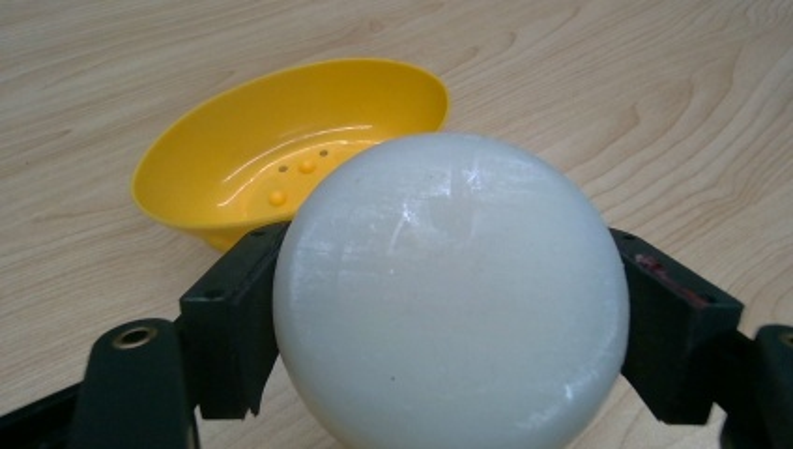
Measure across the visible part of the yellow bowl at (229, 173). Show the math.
Physical size: about 12.1 cm
Opposite edges: (153, 217), (407, 64)
Apparent size = sqrt((407 - 153)^2 + (217 - 64)^2) = 297 px
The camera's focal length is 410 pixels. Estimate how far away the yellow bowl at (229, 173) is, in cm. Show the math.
Depth = focal length * physical size / apparent size = 410 * 12.1 / 297 = 16.7 cm
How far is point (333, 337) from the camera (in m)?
0.066
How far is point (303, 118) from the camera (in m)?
0.190
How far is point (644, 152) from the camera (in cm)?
23.0
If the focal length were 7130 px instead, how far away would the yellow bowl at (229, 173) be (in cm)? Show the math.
Depth = focal length * physical size / apparent size = 7130 * 12.1 / 297 = 290.5 cm
